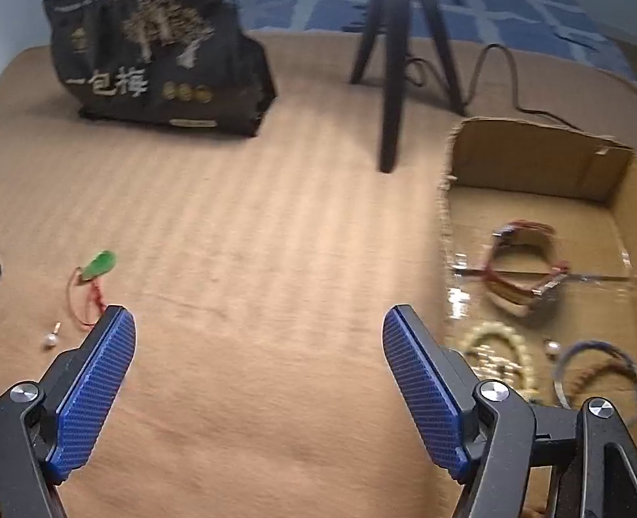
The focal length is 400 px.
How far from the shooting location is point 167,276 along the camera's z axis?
0.26m

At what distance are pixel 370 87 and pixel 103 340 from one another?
0.37 metres

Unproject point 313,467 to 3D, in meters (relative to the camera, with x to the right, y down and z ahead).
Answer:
(0.001, 0.113, 0.196)

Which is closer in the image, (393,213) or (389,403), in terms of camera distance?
(389,403)

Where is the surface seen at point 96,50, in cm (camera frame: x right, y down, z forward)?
(-21.3, -20.0, 31.0)

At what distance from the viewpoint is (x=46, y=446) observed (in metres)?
0.06

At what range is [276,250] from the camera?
0.28m

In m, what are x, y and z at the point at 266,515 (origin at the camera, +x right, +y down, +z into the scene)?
(-0.021, 0.137, 0.181)

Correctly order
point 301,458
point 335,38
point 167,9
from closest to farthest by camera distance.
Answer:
point 301,458, point 167,9, point 335,38

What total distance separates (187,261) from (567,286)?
0.27 m

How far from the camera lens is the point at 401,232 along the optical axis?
0.28 meters

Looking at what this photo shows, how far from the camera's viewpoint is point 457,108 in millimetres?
355

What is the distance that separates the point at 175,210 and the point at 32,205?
0.507 ft

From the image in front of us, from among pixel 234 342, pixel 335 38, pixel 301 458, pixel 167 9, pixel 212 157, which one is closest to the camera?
pixel 301 458

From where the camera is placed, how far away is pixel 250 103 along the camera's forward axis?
0.32 m

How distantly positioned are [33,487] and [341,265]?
231 mm

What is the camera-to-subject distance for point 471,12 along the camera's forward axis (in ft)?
1.71

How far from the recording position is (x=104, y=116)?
376 mm

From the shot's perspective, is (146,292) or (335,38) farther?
(335,38)

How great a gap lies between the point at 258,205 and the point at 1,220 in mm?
254

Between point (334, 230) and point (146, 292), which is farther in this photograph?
point (334, 230)

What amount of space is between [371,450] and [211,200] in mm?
213

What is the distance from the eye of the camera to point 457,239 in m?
0.27
